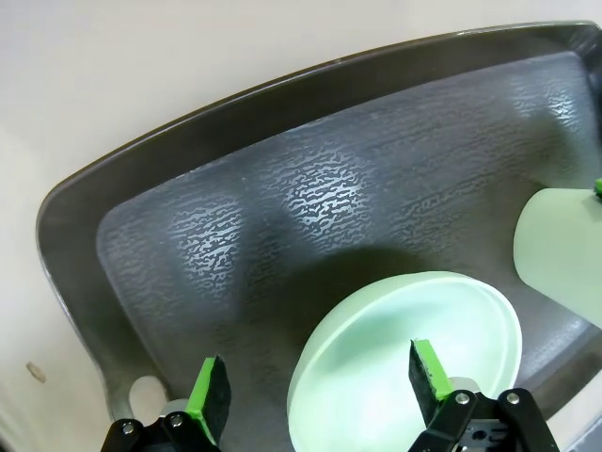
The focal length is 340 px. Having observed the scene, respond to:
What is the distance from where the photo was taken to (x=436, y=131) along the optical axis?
161 mm

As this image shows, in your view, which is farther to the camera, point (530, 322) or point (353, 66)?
point (530, 322)

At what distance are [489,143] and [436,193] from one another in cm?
5.0

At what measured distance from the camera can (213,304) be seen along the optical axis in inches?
5.99

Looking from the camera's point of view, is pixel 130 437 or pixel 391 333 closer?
pixel 130 437

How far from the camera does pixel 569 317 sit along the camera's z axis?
22.4 cm

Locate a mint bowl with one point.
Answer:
[404, 340]

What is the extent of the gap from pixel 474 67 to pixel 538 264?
0.399 ft

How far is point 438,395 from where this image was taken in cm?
9.5

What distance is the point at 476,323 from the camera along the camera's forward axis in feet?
0.501

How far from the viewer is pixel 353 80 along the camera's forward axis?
148 mm

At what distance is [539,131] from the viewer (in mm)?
184

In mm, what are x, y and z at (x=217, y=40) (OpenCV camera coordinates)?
(-35, -86, 134)

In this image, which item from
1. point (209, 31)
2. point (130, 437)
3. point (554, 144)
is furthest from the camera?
point (554, 144)

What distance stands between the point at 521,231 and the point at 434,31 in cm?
13.2

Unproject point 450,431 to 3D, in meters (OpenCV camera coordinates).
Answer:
(0.044, 0.056, 0.079)

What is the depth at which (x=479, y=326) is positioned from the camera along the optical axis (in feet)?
0.501

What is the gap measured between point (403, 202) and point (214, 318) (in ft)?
0.354
